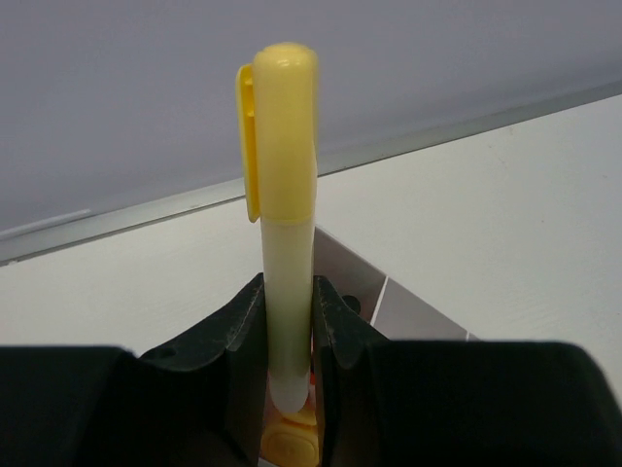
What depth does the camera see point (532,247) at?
328 mm.

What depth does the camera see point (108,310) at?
280 mm.

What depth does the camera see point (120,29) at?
216 mm.

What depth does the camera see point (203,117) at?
293 mm.

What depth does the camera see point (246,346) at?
81 mm.

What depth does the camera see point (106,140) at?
278 mm.

